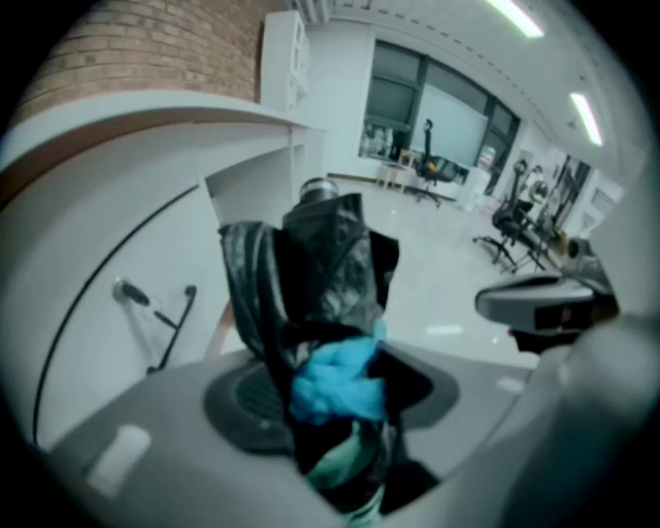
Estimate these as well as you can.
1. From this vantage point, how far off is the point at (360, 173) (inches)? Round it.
96 in
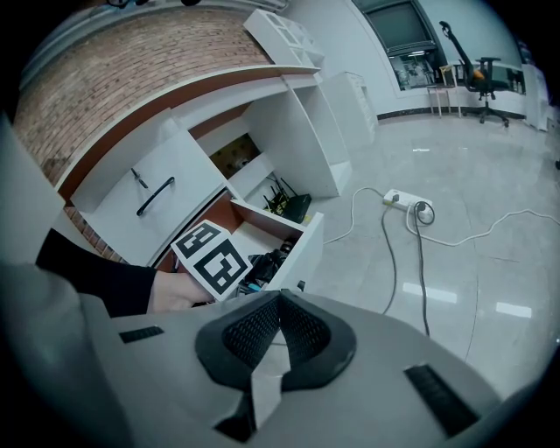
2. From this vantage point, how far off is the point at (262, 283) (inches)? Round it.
10 in
